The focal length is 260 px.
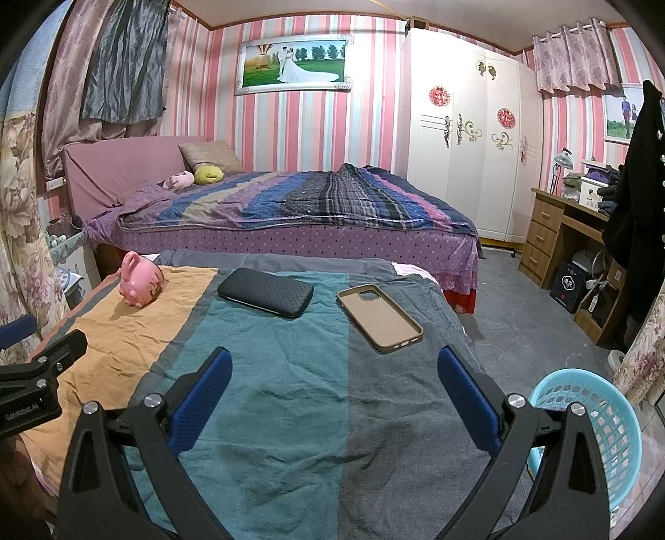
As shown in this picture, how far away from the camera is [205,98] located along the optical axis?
2278mm

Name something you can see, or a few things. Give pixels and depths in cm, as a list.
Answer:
- purple bed [290, 207]: 100.0 cm
- white wardrobe [469, 137]: 189.1 cm
- striped bedspread [258, 398]: 23.8 cm

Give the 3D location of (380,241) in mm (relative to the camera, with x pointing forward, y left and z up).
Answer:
(944, -177, 117)

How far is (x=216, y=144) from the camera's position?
2406 millimetres

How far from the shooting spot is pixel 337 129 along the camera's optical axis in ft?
8.16

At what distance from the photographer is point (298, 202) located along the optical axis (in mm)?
1028

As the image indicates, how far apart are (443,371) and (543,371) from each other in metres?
1.22

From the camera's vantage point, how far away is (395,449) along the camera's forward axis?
18.3 cm

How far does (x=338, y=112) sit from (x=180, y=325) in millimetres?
2770

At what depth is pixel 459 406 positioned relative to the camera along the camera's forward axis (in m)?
0.08

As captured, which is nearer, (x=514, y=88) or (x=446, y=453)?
(x=446, y=453)

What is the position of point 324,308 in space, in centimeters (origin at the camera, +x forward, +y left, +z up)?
(39.5, 1.3, -5.4)

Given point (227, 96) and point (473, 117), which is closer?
point (473, 117)

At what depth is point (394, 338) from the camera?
32.6 centimetres

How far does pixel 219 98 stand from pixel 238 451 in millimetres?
3323

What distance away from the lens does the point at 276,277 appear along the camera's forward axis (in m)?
0.43

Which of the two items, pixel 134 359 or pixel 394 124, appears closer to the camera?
pixel 134 359

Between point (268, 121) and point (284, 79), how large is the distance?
0.55m
